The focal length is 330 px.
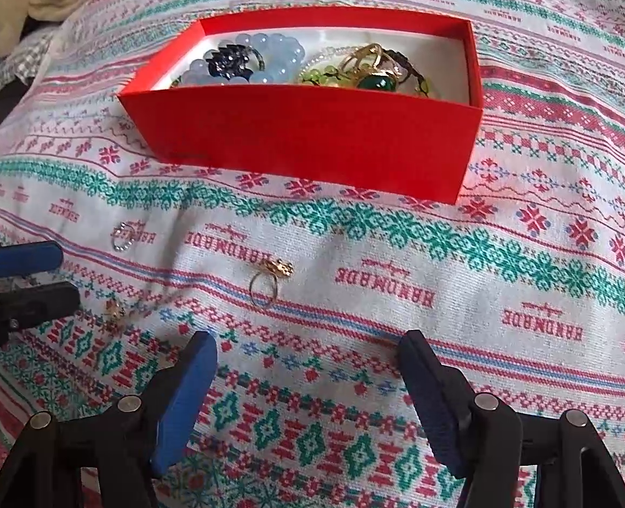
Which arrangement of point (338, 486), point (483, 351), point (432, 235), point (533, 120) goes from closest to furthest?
point (338, 486)
point (483, 351)
point (432, 235)
point (533, 120)

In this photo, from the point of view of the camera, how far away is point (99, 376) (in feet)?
0.391

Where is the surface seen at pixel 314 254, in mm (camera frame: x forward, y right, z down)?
(140, 1, 0)

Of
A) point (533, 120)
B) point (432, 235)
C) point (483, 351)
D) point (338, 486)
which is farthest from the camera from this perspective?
point (533, 120)

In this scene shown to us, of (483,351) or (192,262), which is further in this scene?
(192,262)

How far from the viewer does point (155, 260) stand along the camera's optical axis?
6.00 inches

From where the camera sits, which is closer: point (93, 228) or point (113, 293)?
point (113, 293)

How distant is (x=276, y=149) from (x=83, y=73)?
338 millimetres

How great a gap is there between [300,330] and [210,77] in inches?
5.68

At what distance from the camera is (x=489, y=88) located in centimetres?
17.8

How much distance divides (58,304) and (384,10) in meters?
0.232

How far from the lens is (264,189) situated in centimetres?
16.6

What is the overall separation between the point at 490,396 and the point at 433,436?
0.060ft

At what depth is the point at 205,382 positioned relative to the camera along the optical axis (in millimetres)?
97

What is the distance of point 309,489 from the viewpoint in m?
0.088

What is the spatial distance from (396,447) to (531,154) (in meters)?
0.161

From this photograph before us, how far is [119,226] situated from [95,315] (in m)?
0.056

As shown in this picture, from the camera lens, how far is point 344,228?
0.457ft

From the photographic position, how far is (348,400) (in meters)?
0.110

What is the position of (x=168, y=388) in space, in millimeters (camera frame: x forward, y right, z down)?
(77, -38, 36)

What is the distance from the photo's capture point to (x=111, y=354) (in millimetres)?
124

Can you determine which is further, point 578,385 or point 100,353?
point 100,353

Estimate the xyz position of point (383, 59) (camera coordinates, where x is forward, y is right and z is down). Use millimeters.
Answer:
(132, 33, -89)
